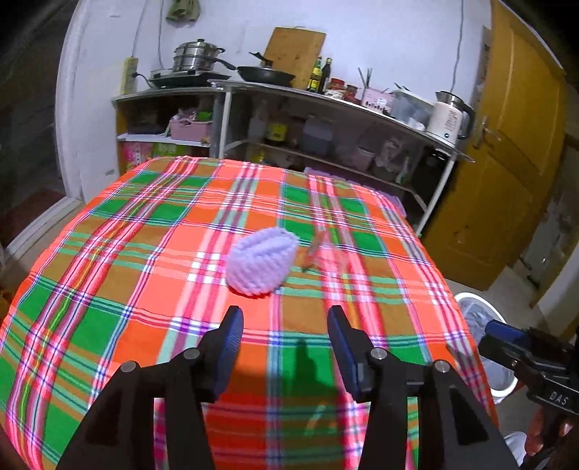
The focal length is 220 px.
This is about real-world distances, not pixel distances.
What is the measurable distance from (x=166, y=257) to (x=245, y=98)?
106.2 centimetres

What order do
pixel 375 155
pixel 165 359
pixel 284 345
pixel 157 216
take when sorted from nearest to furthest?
pixel 165 359, pixel 284 345, pixel 157 216, pixel 375 155

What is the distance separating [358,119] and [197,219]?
1195mm

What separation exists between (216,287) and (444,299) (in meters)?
0.30

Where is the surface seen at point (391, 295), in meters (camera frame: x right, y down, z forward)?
(0.126, 0.052, 0.244)

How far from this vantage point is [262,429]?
11.7 centimetres

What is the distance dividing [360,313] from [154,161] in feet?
1.63

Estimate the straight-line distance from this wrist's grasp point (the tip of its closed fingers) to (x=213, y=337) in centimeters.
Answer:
5.4

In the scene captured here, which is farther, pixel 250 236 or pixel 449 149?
pixel 449 149

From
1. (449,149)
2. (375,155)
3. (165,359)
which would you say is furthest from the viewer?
(375,155)

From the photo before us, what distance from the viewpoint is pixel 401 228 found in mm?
388

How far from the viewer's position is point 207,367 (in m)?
0.07

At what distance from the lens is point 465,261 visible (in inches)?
42.44

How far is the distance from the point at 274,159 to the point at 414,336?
1.23 m

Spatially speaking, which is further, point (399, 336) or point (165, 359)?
point (399, 336)

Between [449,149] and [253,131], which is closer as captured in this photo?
[449,149]

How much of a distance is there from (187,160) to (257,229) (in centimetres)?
28.2

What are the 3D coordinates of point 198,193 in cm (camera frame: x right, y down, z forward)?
(-14.4, -9.6, 33.5)

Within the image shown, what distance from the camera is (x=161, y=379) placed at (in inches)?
2.43

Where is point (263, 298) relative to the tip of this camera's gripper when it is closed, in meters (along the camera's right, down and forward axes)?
(-0.022, 0.009, 0.077)

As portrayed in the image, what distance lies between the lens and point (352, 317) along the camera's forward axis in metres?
0.21

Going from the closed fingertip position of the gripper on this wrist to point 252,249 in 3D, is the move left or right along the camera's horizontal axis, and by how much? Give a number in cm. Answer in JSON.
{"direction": "left", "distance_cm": 2.8}

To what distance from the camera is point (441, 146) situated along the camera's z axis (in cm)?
70.6

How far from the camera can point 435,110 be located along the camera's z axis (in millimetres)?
638

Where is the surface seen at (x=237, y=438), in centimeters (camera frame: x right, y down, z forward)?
(-3.3, 12.4, 10.7)

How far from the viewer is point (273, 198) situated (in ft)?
1.18

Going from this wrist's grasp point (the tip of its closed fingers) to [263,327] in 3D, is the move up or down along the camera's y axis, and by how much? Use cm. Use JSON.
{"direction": "down", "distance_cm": 3.0}
